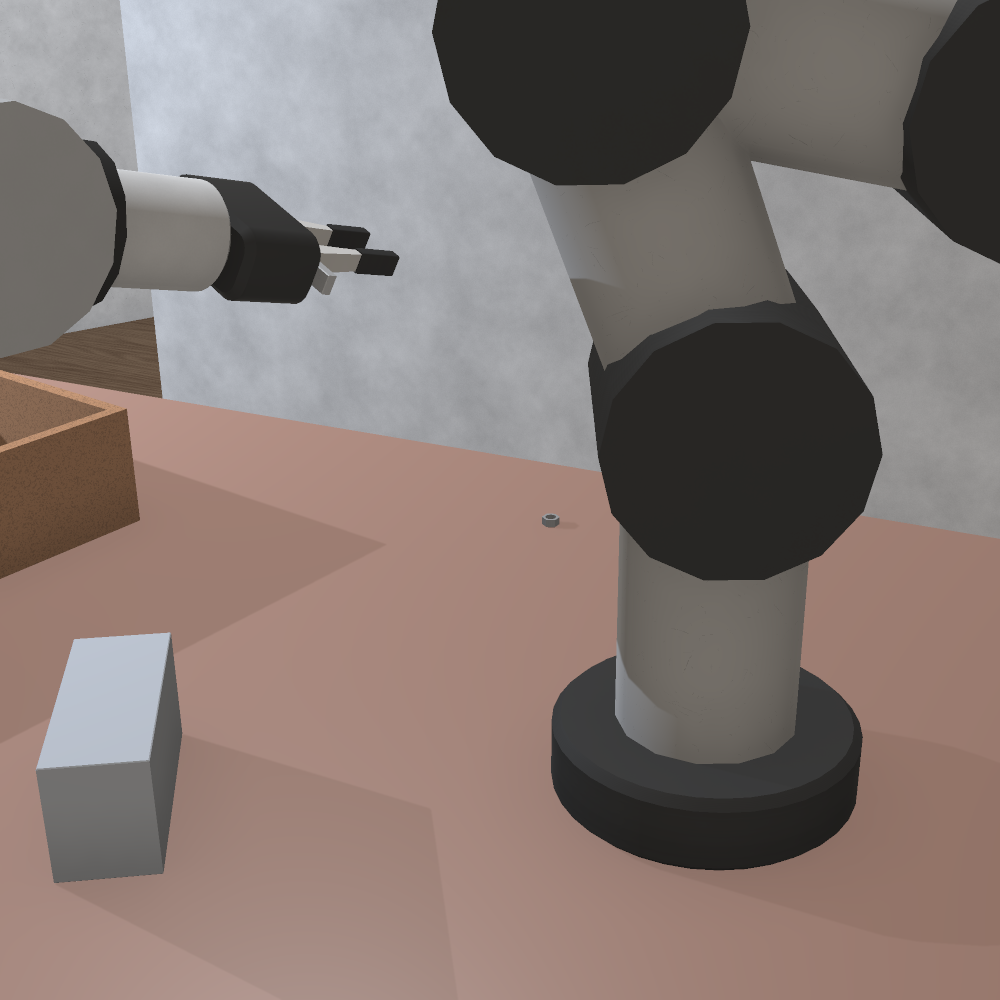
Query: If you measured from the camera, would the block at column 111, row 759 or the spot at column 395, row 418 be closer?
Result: the block at column 111, row 759
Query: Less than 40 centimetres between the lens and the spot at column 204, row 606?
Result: no
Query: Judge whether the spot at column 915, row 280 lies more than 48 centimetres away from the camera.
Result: yes
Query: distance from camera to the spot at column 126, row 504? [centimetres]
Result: approx. 91.0 centimetres
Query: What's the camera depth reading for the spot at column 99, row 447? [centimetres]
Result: approx. 88.3 centimetres
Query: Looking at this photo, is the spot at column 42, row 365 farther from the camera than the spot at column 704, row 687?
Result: yes
